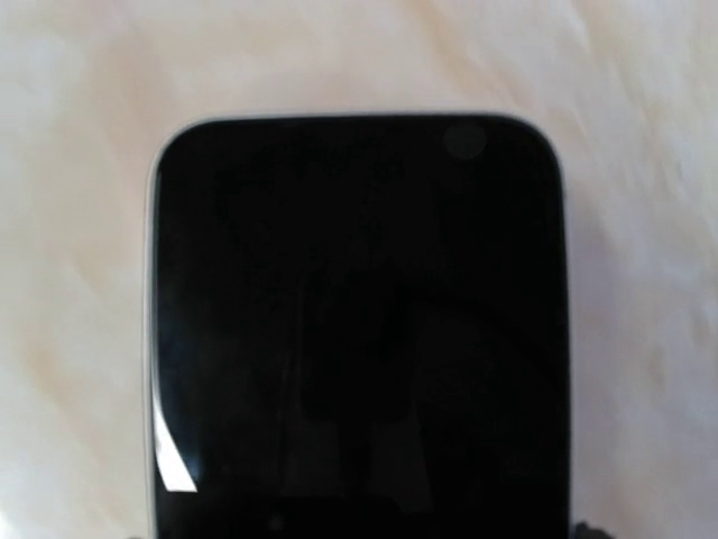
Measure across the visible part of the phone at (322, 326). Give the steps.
Real size ≈ 6.8 cm
Opposite edges: (146, 328), (566, 324)
Size in the image = √((566 - 146)² + (328 - 324)²) = 420 px
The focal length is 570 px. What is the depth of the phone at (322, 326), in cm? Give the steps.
Depth = focal length · real size / size in the image = 570 · 6.8 / 420 = 9.2 cm
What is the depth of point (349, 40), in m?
0.144
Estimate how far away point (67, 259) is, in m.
0.124
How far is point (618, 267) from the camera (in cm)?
14.3
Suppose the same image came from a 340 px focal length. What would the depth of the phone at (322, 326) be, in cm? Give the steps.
Depth = focal length · real size / size in the image = 340 · 6.8 / 420 = 5.5 cm
